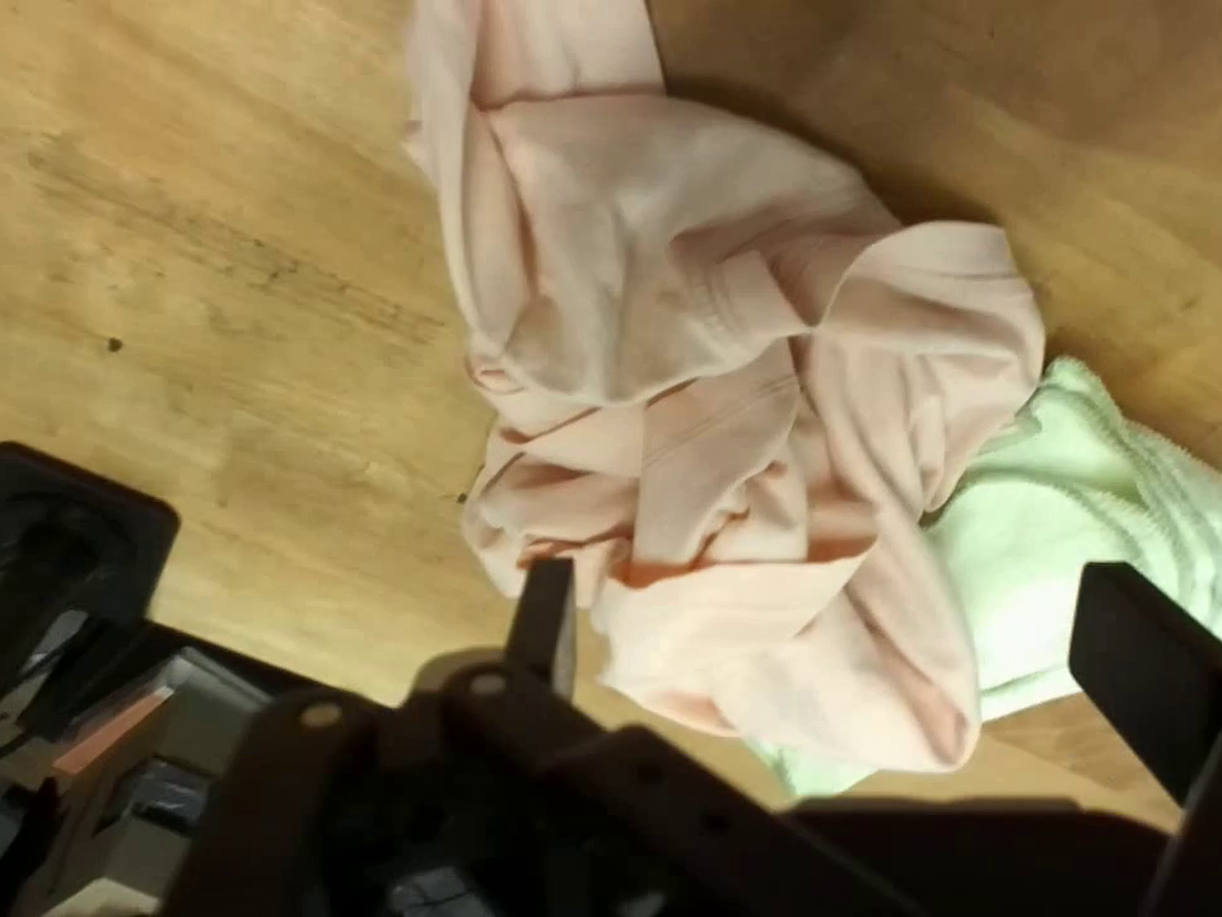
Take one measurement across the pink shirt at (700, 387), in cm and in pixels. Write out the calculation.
Physical span ≈ 18.1 cm
Edges: (477, 387), (1036, 387)
Apparent span = 1036 − 477 = 559 px
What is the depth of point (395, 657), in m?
0.450
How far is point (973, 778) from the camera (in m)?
0.493
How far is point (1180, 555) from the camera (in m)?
0.309
